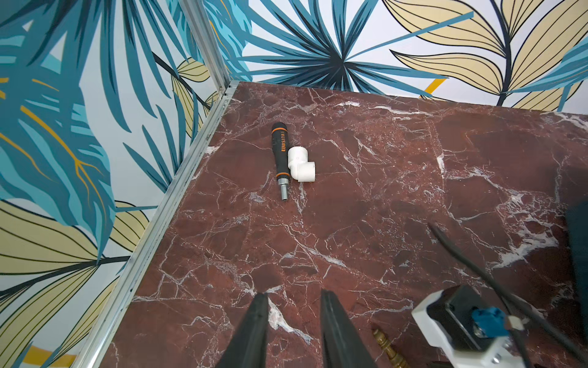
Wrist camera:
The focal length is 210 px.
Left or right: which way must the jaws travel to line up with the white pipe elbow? right
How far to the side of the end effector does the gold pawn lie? right: 12.4 centimetres
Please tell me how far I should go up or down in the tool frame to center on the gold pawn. down: 20.5 centimetres
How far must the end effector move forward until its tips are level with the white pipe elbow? 27.3 centimetres
